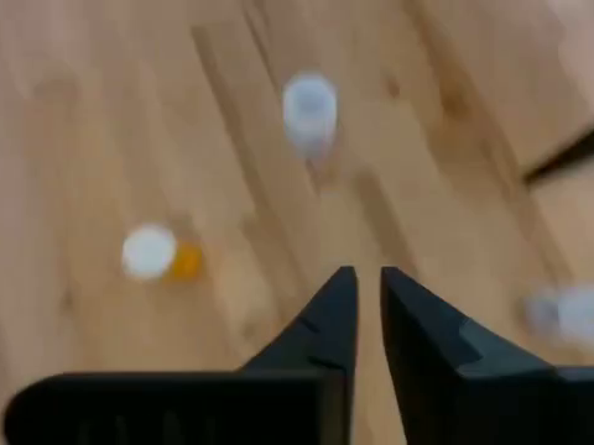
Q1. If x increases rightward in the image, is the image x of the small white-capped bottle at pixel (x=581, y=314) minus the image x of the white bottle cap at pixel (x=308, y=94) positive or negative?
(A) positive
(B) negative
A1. A

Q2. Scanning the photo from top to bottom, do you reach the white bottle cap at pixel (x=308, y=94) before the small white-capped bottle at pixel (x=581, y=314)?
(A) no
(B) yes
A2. B

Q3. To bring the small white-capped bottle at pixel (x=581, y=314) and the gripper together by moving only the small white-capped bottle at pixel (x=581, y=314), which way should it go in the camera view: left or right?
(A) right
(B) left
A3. B

